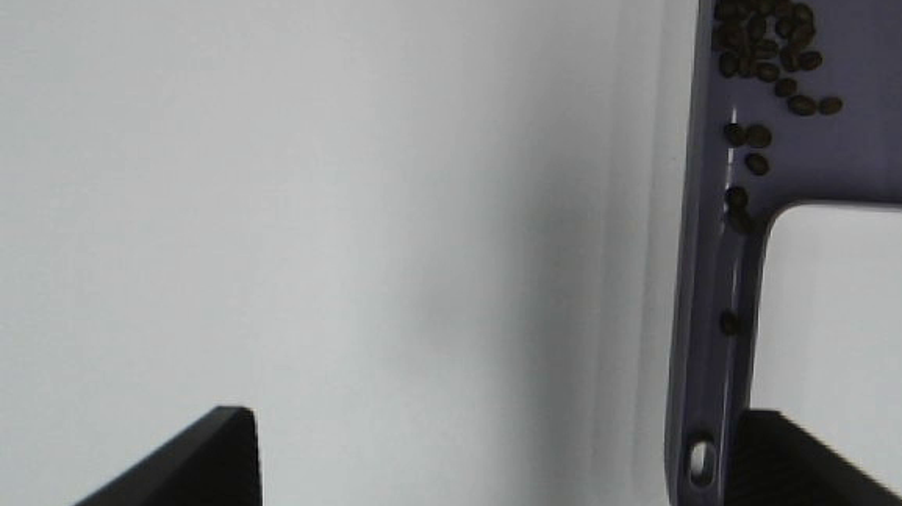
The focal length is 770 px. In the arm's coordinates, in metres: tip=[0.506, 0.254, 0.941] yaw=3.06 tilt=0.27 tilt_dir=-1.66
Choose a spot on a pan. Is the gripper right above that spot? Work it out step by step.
Pan: pixel (884, 94)
Spot straight below the gripper: (487, 289)
Gap right in the image ≈ 0.167 m
Gap up in the image ≈ 0.085 m
Image right, in the arm's axes = (cos(yaw), sin(yaw)) = (cos(3.06), sin(3.06)) = (-0.997, 0.082)
Image up, in the arm's axes = (-sin(yaw), cos(yaw)) = (-0.082, -0.997)
Move = gap right * image right + gap up * image up = 0.167 * (-0.997, 0.082) + 0.085 * (-0.082, -0.997) = (-0.173, -0.071) m
Target = tip + move = (0.506, 0.254) + (-0.173, -0.071) = (0.333, 0.183) m
Distance to move = sqrt((-0.173)^2 + (-0.071)^2) = 0.187 m
Lined up (within 0.02 m)? 0.187 >= 0.02, so no
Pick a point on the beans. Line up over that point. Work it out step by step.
Beans: pixel (765, 14)
Spot straight below the gripper: (487, 289)
Gap right in the image ≈ 0.116 m
Gap up in the image ≈ 0.117 m
Image right, in the arm's axes = (cos(yaw), sin(yaw)) = (cos(3.06), sin(3.06)) = (-0.997, 0.082)
Image up, in the arm's axes = (-sin(yaw), cos(yaw)) = (-0.082, -0.997)
Move = gap right * image right + gap up * image up = 0.116 * (-0.997, 0.082) + 0.117 * (-0.082, -0.997) = (-0.125, -0.107) m
Target = tip + move = (0.506, 0.254) + (-0.125, -0.107) = (0.381, 0.147) m
Distance to move = sqrt((-0.125)^2 + (-0.107)^2) = 0.165 m
Already lined up (within 0.02 m)? 0.165 >= 0.02, so no
